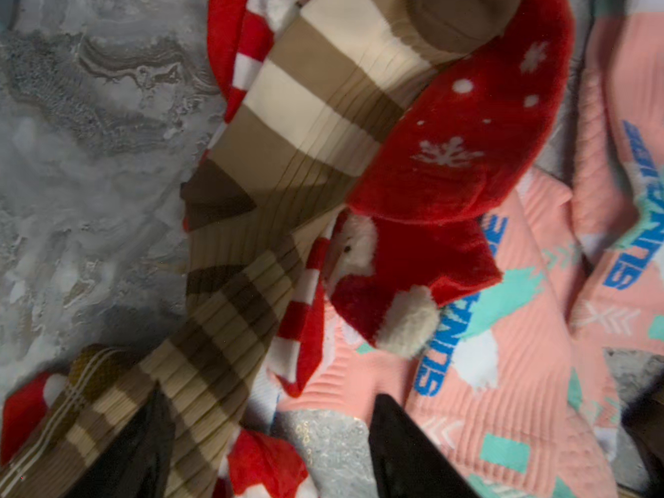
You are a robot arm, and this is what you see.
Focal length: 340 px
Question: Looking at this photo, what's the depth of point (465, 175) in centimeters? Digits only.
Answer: 12.6

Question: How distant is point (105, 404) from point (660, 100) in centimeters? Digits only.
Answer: 30.8

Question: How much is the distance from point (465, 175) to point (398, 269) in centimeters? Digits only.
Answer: 4.3

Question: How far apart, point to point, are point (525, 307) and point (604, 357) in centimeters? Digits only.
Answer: 9.6

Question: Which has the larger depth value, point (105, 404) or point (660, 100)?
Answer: point (660, 100)

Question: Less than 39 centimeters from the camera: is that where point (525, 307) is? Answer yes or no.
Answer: yes

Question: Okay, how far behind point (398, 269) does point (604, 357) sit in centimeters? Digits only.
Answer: 8.8

